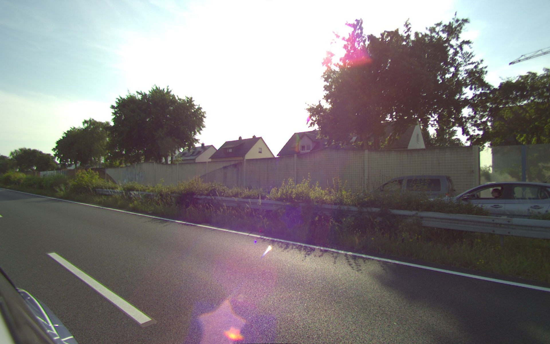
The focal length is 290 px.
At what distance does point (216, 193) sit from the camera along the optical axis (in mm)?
10686

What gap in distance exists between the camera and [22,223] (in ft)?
31.4

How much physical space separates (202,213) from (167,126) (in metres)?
37.5

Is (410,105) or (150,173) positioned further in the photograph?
(150,173)

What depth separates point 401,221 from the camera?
20.0 ft

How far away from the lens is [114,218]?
1073 cm

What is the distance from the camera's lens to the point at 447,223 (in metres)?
5.65

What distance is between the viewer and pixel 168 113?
144ft

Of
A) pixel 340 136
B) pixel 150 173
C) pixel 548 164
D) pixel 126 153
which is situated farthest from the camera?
pixel 126 153

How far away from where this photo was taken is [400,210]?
6206 millimetres

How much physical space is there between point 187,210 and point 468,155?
14873 mm

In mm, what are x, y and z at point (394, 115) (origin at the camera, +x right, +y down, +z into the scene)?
(9319, -4021, 21481)

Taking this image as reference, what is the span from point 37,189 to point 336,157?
29.6 metres

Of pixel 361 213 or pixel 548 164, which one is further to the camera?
pixel 548 164

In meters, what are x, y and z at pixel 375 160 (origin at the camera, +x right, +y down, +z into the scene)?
(6.96, -0.71, 18.91)

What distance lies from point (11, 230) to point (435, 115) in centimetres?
2413

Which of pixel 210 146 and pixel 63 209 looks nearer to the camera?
pixel 63 209

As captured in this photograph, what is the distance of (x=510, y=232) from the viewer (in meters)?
5.02

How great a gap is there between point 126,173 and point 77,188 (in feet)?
86.5

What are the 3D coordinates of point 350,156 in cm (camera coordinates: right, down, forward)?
(560, -96, 2013)

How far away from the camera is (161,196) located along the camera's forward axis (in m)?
13.0

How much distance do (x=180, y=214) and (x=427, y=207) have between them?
8080 mm

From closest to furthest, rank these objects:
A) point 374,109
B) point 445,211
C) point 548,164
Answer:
point 445,211, point 548,164, point 374,109
